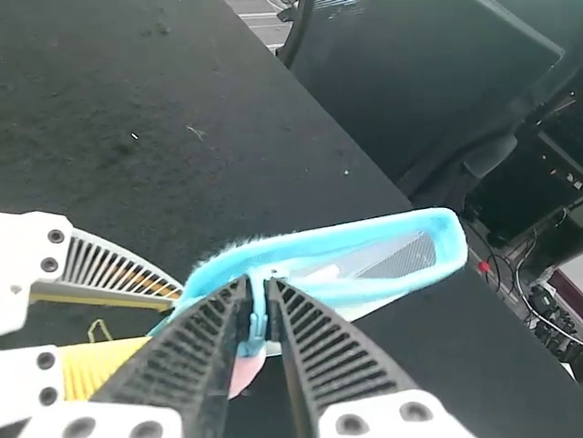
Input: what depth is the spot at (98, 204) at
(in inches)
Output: Close to 13.8 in.
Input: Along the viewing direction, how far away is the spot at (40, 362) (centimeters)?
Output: I'd say 12.6 cm.
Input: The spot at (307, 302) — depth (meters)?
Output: That's 0.112 m.
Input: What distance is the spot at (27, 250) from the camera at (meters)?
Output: Roughly 0.149 m from the viewpoint.
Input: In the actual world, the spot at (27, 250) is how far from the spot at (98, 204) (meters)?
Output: Straight line: 0.217 m.
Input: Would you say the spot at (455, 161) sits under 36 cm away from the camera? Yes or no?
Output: no
